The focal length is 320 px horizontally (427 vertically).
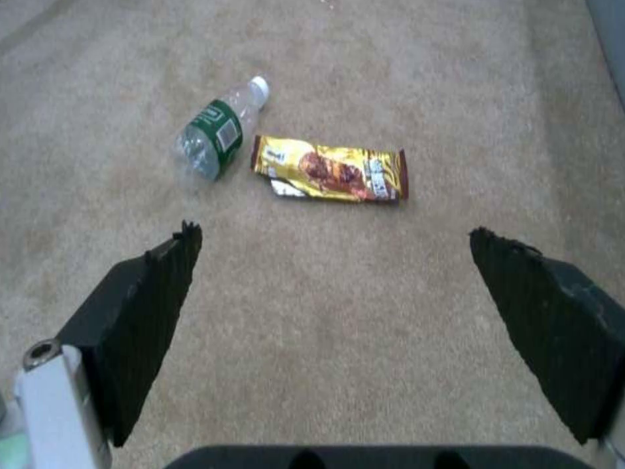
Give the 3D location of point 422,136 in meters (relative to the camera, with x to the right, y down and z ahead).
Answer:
(0.165, -0.111, 0.487)

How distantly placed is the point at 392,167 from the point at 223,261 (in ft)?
0.78

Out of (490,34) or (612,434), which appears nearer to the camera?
(612,434)

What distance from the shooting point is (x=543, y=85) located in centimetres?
55.0

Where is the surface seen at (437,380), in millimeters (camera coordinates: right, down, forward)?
(119, 105, 307)

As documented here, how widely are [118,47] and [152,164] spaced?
297mm

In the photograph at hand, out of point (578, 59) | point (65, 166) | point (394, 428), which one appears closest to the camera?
point (394, 428)

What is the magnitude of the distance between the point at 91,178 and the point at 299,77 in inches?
13.48

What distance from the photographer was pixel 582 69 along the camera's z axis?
57.4 cm

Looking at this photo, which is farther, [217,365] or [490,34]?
[490,34]

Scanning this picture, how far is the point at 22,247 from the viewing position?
38.7cm

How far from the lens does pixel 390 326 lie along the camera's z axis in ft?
1.10

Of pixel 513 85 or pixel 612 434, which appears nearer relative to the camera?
pixel 612 434

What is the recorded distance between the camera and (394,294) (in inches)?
13.95

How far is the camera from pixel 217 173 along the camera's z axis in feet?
1.37

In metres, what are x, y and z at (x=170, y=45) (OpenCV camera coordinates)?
(-0.277, -0.275, 0.625)

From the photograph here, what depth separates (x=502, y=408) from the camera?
0.29 m

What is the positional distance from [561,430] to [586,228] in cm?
21.3

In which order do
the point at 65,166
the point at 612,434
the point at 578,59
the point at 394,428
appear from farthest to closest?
the point at 578,59 > the point at 65,166 > the point at 394,428 > the point at 612,434

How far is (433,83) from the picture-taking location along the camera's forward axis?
556 millimetres

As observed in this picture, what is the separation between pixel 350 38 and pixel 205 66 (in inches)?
11.04

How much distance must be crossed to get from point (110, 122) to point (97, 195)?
126 millimetres

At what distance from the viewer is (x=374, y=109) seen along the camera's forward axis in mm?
519
